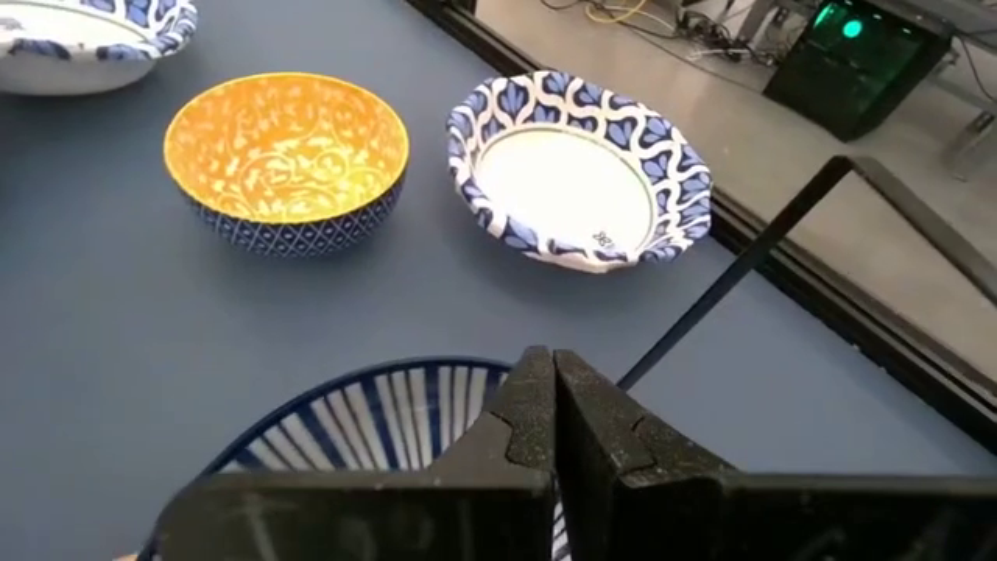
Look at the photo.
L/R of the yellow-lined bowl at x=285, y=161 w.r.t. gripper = Left.
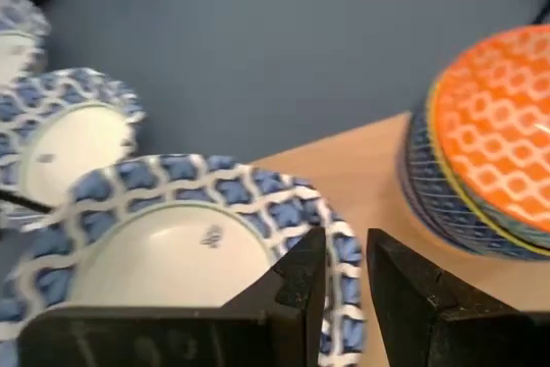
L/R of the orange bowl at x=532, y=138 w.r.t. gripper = Right.
